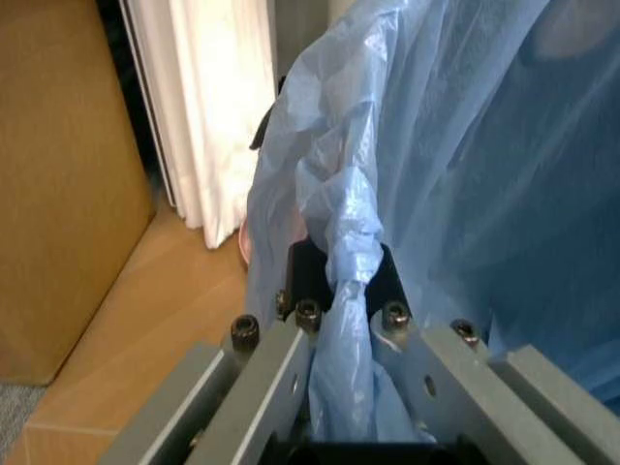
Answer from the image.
Depth of point [159, 218] from the viewer? Round it. ~0.70 m.
Work out which of point [82, 379] and point [124, 295] is closer to the camera. Point [82, 379].
How far is point [565, 171] from me, looking through this camera? Round it. ~0.19 m.
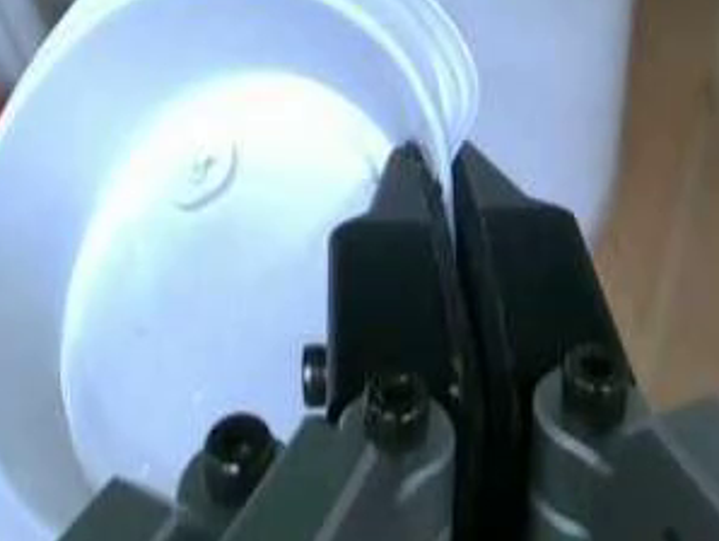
Depth of point [553, 155] from the viewer? Round it. ~0.44 m.
Work out which of point [667, 228] and point [66, 105] is closer to the camera. Point [66, 105].
How far is point [558, 64] from me, looking through this camera? Round it. ~0.41 m.
